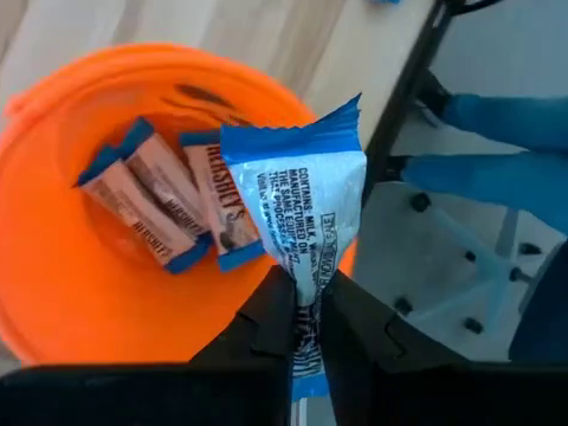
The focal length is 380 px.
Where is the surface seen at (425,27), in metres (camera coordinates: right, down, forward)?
(0.106, -0.139, 0.292)

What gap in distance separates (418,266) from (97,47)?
1.36 m

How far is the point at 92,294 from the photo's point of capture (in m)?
0.20

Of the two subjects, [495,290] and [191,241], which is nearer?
[191,241]

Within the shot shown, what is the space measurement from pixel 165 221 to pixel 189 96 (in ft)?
0.27

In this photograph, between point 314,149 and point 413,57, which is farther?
point 413,57

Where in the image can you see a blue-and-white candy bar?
(303, 195)

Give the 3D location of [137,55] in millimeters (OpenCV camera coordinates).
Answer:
(-50, -54, 129)

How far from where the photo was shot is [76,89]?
4.90 inches

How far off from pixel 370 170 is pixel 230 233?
131 millimetres

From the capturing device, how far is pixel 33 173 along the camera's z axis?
0.480 ft

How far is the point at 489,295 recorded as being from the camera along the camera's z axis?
5.156ft

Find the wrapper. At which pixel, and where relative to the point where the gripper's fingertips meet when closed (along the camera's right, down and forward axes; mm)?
[304, 284], offset (-1, -3, -18)

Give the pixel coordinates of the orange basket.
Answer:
(43, 284)

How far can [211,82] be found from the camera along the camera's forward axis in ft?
0.52

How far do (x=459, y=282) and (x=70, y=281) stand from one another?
1547 millimetres

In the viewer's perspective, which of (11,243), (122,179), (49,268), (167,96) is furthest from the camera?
(122,179)

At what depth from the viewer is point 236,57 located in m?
0.25

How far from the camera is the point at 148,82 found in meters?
0.15

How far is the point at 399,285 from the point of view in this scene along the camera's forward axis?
4.575ft
